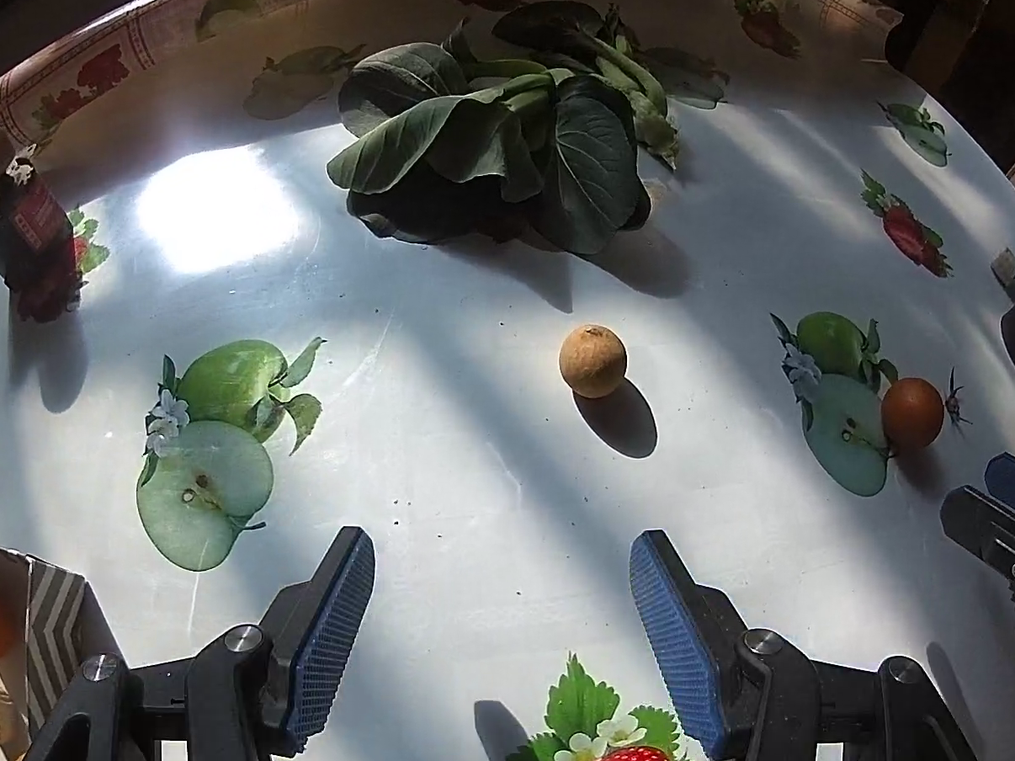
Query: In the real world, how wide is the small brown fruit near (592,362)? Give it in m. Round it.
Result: 0.02
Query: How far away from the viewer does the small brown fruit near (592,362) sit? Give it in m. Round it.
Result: 0.17
